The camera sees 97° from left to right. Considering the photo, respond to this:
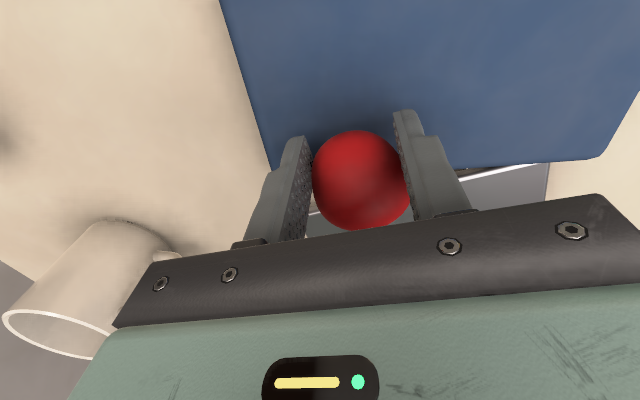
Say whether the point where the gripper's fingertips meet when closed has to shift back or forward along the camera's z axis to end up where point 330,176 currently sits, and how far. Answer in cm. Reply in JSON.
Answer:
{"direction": "back", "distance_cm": 2.0}

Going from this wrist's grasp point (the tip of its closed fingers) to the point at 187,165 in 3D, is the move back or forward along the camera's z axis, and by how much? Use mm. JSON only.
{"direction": "forward", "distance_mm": 67}

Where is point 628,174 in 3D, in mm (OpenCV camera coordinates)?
(208, -17, 193)

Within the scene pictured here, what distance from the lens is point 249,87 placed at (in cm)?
15.2

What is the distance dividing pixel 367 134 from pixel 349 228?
45 millimetres

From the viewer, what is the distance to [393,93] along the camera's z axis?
148 mm

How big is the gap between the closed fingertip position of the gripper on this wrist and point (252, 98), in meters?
0.059

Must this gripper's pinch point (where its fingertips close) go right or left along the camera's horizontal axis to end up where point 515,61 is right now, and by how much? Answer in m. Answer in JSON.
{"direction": "right", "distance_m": 0.075}

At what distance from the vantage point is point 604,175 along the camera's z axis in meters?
0.195

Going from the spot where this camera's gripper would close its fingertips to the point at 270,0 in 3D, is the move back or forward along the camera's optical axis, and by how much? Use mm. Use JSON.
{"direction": "back", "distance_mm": 23}

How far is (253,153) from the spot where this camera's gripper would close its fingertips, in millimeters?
85

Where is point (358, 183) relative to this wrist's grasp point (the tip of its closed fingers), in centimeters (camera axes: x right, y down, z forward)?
(0.1, 2.4, -2.4)

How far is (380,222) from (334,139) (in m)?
0.044

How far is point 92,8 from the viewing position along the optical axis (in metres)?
0.152

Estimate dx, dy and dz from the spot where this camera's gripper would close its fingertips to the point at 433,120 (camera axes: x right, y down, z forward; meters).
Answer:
(0.045, -0.012, 0.007)

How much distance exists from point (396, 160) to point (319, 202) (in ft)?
0.134

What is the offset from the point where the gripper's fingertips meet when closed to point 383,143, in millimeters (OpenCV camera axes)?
(13, 5, -16)

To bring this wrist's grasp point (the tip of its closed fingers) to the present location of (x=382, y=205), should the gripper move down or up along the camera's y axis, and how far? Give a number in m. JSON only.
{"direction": "down", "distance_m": 0.033}

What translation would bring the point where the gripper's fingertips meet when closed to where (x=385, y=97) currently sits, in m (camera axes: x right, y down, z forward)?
(0.018, -0.023, 0.001)

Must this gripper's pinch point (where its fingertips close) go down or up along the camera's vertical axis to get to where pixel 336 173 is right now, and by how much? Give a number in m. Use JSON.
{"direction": "down", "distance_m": 0.019}
